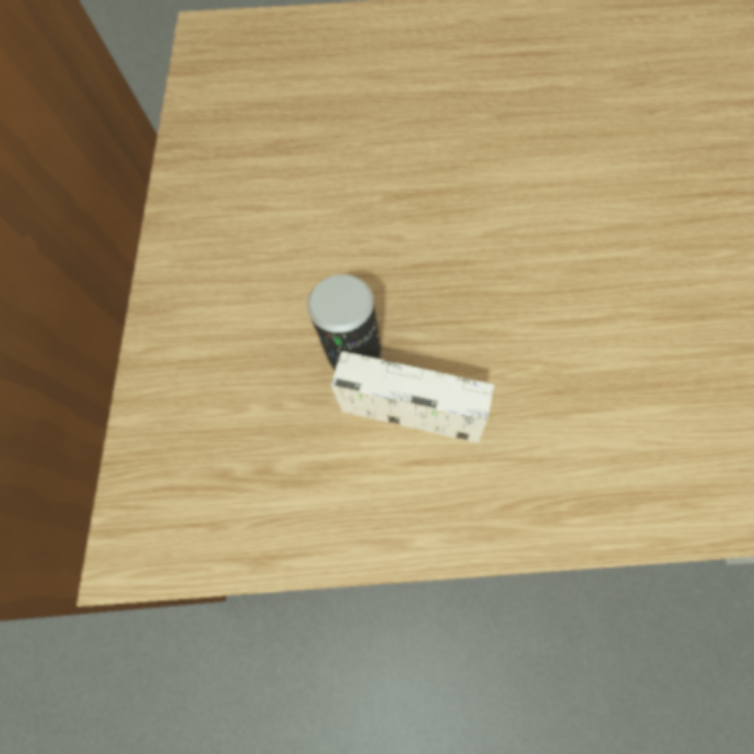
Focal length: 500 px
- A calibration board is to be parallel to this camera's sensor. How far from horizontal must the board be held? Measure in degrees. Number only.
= 23
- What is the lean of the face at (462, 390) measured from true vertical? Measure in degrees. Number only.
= 90
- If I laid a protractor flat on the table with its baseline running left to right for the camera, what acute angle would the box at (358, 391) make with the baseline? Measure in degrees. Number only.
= 15
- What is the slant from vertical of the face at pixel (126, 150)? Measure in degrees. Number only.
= 0
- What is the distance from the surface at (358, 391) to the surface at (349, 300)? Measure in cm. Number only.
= 9.0
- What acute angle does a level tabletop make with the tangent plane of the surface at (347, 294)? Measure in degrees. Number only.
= 0
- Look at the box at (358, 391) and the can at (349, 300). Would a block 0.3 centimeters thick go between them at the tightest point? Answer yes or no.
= Yes
